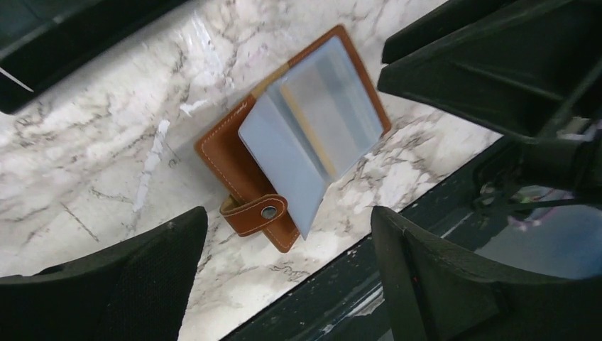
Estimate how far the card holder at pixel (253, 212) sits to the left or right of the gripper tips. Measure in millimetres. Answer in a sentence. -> Taken left-right from the claw, the card holder at pixel (253, 212) is located 23 mm to the left.
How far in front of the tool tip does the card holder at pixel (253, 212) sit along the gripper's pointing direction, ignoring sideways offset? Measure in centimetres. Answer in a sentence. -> Along the tool axis, the card holder at pixel (253, 212) sits beyond the tool tip by 1.9 cm.
